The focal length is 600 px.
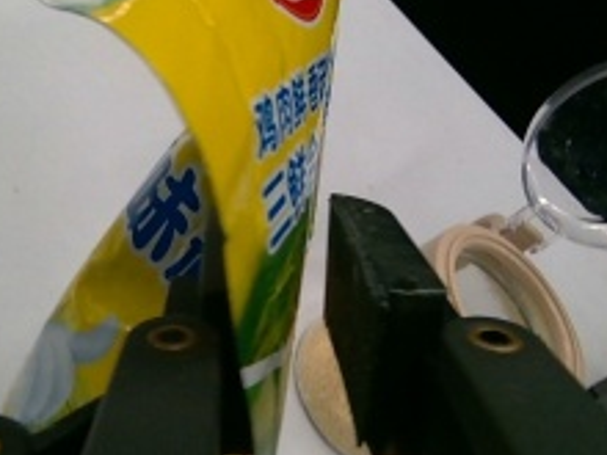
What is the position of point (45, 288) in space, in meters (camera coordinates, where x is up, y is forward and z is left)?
(-0.024, 0.227, 0.102)

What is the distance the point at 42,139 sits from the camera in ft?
0.863

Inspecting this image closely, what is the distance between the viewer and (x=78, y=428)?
2.65 inches

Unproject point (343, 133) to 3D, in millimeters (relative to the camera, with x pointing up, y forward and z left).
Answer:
(64, 414, -26)

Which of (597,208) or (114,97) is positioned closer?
(597,208)

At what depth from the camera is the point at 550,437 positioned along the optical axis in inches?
2.36

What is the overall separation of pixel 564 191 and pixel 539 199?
11 millimetres

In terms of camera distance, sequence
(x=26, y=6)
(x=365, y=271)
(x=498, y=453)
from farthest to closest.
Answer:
(x=26, y=6) > (x=365, y=271) > (x=498, y=453)

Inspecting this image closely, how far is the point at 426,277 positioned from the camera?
0.082 meters

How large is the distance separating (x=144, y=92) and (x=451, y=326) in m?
0.277

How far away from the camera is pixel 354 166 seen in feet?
1.313

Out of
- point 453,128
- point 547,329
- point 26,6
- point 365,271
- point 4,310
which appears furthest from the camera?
point 453,128

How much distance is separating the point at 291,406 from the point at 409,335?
0.203m

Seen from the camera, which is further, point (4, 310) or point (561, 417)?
point (4, 310)

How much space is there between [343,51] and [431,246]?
0.276 metres

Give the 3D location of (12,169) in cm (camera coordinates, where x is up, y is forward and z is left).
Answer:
(2.5, 24.5, 12.5)

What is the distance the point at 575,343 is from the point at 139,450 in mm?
240

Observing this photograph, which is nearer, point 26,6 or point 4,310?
point 4,310

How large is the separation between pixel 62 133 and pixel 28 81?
32 millimetres

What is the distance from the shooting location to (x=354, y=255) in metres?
0.090

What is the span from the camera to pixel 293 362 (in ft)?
0.929

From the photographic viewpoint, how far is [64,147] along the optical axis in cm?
26.8

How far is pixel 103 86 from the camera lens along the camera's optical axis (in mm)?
303
